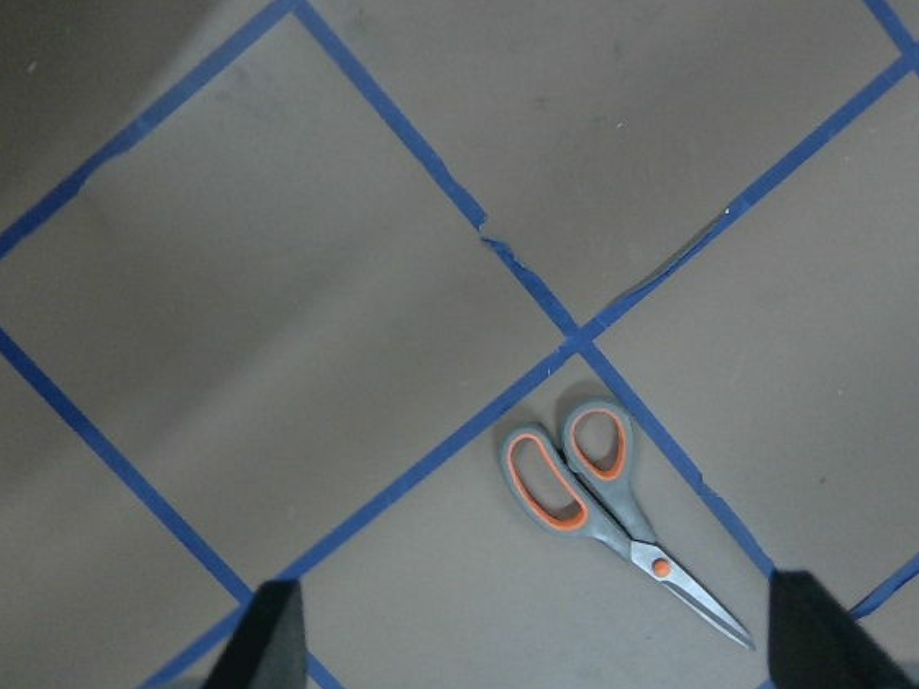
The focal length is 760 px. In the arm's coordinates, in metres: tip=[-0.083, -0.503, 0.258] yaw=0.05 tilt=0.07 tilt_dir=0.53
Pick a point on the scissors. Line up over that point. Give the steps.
Scissors: at (608, 514)
Spot straight below the gripper: (470, 386)
Offset right in the image ≈ 0.077 m
Offset up in the image ≈ -0.077 m
Image right, in the arm's axes = (cos(yaw), sin(yaw)) = (cos(0.05), sin(0.05)) = (0.999, 0.050)
Image up, in the arm's axes = (-sin(yaw), cos(yaw)) = (-0.050, 0.999)
Move = offset right × image right + offset up × image up = 0.077 × (0.999, 0.050) + (-0.077) × (-0.050, 0.999) = (0.081, -0.073) m
New position = tip + move = (-0.083, -0.503) + (0.081, -0.073) = (-0.002, -0.576) m
Distance to move = √(0.081² + (-0.073)²) = 0.109 m
Lined up before the move (within 0.02 m)? 0.109 ≥ 0.02, so no
